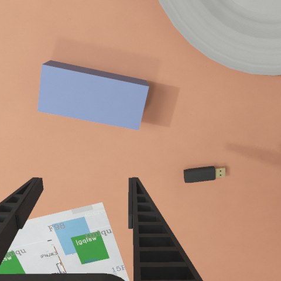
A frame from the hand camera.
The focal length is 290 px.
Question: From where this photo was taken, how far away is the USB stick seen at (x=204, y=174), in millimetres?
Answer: 329mm

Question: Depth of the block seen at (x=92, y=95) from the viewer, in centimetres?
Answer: 26.5cm

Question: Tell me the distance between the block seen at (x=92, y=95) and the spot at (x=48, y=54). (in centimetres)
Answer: 6.4cm

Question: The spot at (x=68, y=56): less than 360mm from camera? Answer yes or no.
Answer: Yes

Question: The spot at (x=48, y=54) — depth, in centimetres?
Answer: 28.1cm

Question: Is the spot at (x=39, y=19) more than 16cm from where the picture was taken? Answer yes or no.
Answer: Yes

